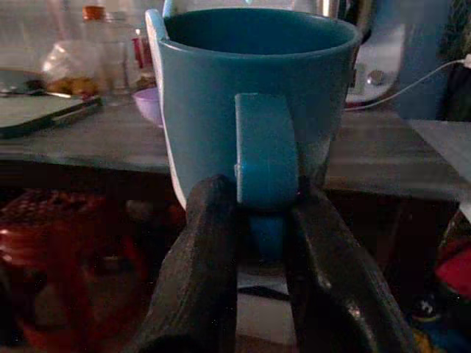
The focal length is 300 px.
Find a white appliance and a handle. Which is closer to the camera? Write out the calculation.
White appliance: at (379, 62), depth ≈ 65.3 cm
Handle: at (266, 151), depth ≈ 7.2 cm
Comparison: 7.2 < 65.3
Closer to the camera: handle
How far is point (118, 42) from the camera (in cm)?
81.1
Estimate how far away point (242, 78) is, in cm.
8.0
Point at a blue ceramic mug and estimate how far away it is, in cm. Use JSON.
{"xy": [254, 88], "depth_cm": 8.2}
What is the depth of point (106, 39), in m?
0.795
